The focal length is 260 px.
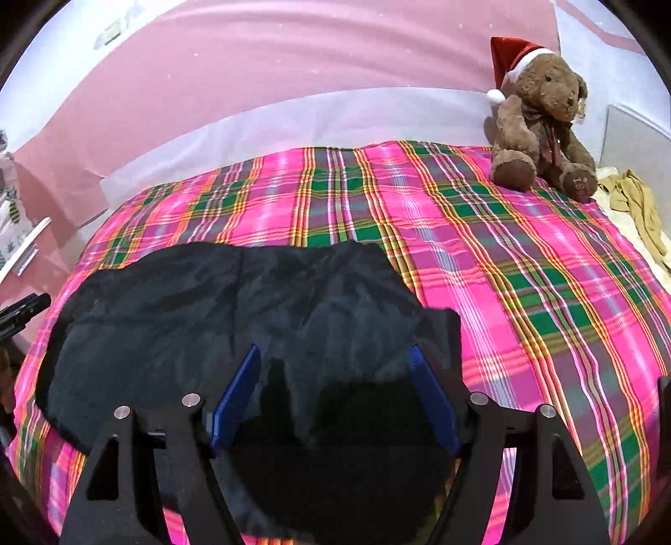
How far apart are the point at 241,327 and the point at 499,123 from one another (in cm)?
65.9

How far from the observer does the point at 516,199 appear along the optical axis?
1.365ft

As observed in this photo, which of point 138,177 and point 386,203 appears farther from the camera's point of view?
point 138,177

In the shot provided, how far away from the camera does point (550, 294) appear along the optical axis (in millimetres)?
245

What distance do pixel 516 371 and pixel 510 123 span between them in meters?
0.535

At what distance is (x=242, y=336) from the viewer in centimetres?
17.7

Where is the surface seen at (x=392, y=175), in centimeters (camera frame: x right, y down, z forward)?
(12.7, -23.0, 51.5)

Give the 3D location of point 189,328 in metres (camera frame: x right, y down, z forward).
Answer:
(-0.113, 0.037, 0.178)

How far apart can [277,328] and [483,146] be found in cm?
79.0

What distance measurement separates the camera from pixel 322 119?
59.6 centimetres

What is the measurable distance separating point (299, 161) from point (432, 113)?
0.393 meters

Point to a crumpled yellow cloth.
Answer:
(629, 197)

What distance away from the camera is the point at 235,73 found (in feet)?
1.584

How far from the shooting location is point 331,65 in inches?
19.05

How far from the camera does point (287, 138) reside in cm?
63.4

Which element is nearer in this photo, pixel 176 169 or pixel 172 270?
pixel 172 270

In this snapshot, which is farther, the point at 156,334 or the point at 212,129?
the point at 212,129

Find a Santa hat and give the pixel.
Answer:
(509, 56)

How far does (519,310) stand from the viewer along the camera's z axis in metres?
0.243
